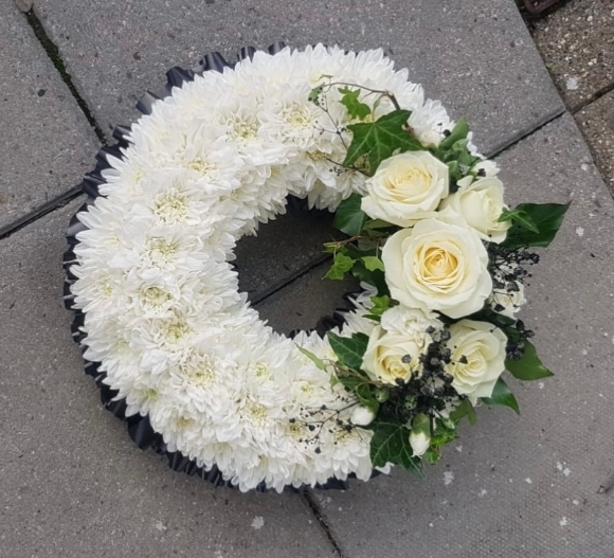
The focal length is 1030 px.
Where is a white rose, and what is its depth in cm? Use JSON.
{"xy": [438, 266], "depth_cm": 80.0}
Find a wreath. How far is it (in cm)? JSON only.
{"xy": [391, 249], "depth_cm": 82.2}
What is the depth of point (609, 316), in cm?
104.7
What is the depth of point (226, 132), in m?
0.87
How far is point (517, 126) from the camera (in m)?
1.05
